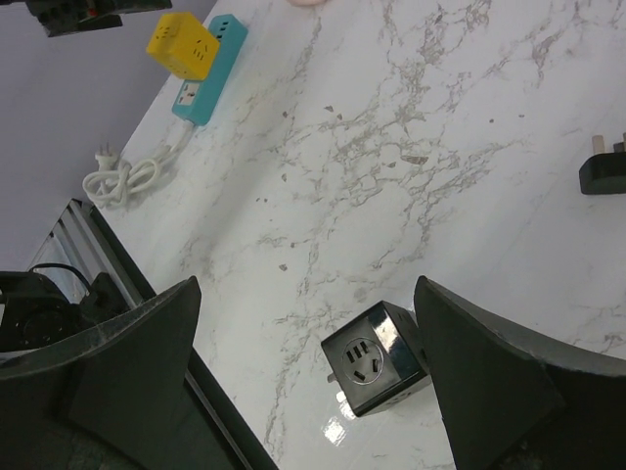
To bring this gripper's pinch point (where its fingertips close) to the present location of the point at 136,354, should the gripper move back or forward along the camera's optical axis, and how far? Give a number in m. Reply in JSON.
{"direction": "back", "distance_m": 0.052}

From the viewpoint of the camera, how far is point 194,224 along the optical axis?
492 mm

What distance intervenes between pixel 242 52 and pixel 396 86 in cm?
26.7

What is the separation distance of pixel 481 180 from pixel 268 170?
235 mm

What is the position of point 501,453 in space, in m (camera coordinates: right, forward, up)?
(0.042, 0.083, -0.048)

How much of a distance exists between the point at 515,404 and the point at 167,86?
0.68 m

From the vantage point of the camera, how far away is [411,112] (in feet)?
1.22

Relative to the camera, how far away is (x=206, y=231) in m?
0.47

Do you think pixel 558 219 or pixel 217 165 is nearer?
pixel 558 219

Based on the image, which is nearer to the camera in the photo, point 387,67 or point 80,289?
point 387,67

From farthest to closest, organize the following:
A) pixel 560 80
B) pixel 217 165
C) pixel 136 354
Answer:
pixel 217 165
pixel 560 80
pixel 136 354

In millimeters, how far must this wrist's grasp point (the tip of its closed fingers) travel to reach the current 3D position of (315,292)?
224

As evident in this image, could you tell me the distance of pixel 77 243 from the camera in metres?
0.63

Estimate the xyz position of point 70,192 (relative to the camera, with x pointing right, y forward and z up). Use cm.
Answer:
(-43.3, 68.3, 7.8)

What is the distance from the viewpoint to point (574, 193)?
0.914 ft

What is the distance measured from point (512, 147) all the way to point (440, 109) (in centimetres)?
7.7

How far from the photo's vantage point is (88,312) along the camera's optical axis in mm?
469

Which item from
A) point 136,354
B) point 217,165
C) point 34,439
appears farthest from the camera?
point 217,165

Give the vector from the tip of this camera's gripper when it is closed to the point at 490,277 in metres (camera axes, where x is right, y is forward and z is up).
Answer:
(0.140, 0.144, -0.011)

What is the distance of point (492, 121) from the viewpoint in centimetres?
32.6

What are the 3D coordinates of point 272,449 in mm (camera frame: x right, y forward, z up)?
(-36, 348, -196)

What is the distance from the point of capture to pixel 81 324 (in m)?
0.44

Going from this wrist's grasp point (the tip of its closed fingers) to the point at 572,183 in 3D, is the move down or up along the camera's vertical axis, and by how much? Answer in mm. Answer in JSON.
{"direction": "up", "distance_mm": 59}

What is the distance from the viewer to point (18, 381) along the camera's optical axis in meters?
0.06

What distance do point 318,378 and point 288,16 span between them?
459 millimetres

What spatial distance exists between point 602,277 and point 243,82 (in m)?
0.46
